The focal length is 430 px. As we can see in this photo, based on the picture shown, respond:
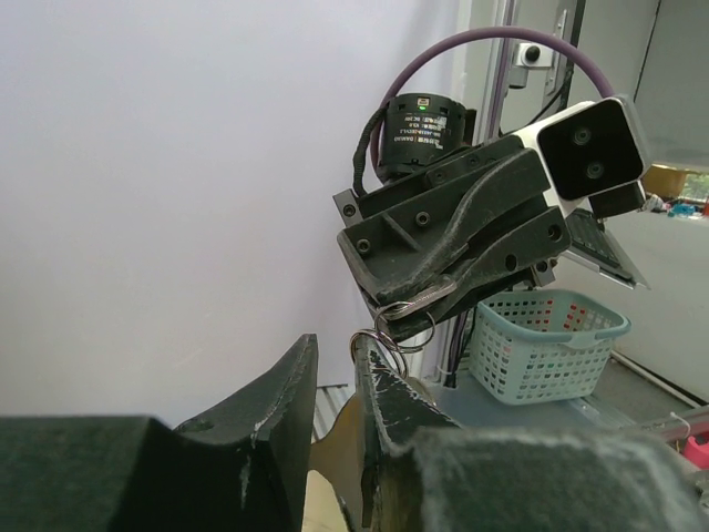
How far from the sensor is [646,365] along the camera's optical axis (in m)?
2.402

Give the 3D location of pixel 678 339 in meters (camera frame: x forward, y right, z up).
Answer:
(2.243, 1.677, -0.368)

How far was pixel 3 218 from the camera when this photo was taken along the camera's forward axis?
57.4 cm

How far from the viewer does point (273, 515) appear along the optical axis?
0.067 metres

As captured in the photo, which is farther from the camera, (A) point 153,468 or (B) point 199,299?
(B) point 199,299

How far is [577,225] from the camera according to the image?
75.4cm

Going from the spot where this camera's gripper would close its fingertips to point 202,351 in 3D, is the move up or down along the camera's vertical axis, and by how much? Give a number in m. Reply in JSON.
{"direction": "down", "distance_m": 0.115}

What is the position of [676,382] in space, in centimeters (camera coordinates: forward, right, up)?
(225.2, 167.3, -59.8)

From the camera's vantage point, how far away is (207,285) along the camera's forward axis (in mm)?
705

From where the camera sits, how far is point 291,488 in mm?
87

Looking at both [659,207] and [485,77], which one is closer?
[485,77]

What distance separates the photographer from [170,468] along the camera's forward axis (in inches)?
1.45

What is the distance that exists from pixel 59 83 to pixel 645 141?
661 millimetres

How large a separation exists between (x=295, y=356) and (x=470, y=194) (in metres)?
0.100

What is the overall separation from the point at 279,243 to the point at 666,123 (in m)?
2.675

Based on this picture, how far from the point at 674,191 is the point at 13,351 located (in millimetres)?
2884

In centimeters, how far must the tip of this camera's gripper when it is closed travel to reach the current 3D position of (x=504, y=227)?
9.3

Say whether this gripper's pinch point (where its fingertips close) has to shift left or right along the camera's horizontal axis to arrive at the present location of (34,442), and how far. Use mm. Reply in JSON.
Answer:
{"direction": "left", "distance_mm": 17}

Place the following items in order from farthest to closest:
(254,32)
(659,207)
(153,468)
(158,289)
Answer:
(659,207) → (158,289) → (254,32) → (153,468)

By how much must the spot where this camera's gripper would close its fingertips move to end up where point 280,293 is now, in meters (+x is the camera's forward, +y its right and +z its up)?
(0.611, -0.131, -0.016)

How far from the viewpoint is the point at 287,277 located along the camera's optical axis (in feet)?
2.484

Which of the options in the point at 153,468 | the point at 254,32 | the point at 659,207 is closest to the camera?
the point at 153,468

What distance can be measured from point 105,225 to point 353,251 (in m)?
0.577

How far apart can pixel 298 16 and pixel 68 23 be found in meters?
0.306

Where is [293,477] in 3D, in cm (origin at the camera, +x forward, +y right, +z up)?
(8.9, -1.4, -4.3)

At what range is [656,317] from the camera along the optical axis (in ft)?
7.685

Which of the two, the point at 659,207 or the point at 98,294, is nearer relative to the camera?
the point at 98,294
